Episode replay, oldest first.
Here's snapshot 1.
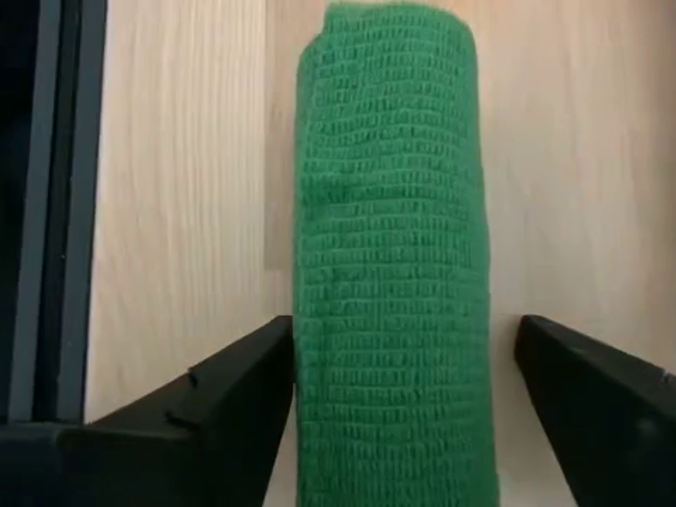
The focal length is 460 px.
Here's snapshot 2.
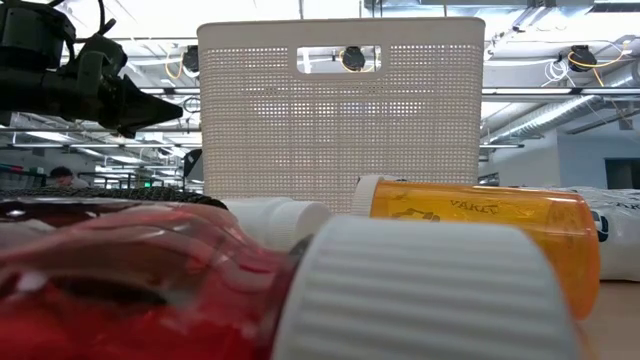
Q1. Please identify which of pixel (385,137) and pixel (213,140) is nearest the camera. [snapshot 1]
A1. pixel (385,137)

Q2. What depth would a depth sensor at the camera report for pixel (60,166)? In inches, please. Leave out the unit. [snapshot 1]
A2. 4.2

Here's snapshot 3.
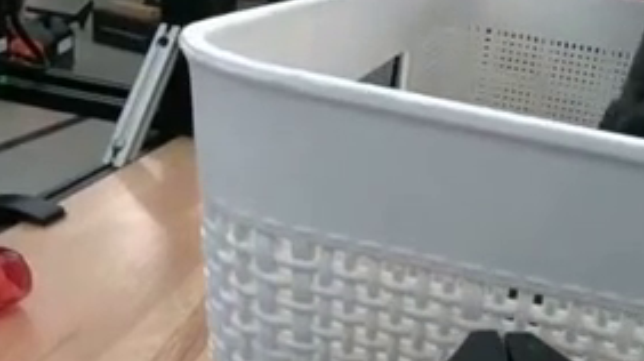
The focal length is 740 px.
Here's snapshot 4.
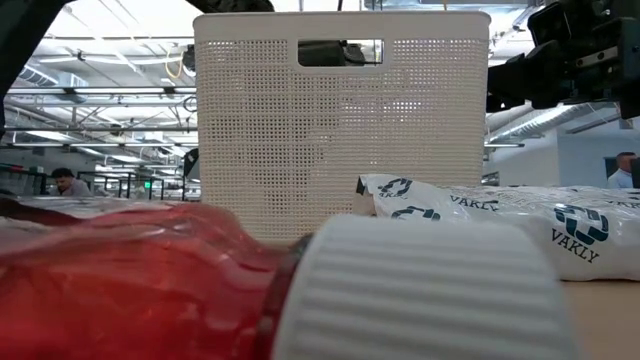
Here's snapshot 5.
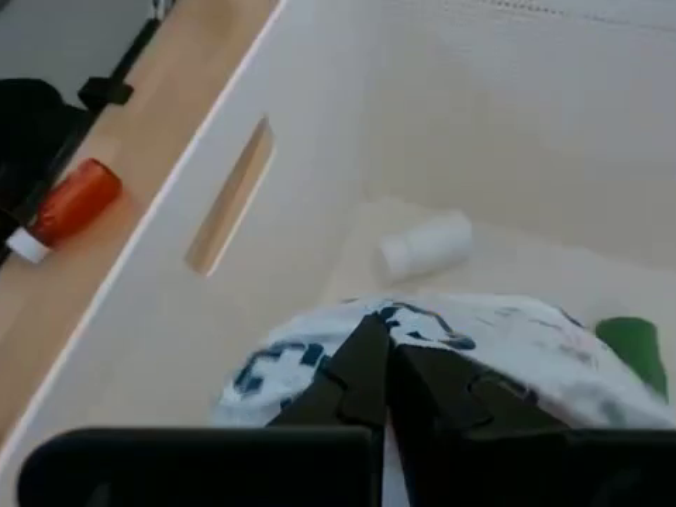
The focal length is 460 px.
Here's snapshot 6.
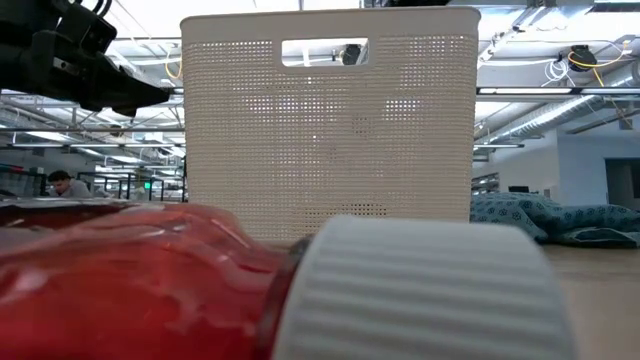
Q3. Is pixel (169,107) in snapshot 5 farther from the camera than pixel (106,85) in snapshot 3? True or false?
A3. False

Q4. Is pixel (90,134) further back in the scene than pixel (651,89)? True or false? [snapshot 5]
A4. True

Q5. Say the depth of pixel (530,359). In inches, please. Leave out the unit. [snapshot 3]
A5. 3.4

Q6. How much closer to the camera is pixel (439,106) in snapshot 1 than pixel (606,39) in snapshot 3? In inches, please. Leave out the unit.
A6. 10.4

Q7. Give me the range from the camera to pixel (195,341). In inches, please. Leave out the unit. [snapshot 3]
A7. 16.8

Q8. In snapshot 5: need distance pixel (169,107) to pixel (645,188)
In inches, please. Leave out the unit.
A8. 17.2

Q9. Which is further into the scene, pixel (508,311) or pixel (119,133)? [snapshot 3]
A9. pixel (119,133)

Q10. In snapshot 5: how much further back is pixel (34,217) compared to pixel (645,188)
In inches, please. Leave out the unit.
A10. 6.2

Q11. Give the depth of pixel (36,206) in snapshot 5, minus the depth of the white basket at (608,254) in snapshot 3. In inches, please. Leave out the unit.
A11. 12.8

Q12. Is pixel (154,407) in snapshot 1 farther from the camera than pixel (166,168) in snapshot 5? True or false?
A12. False

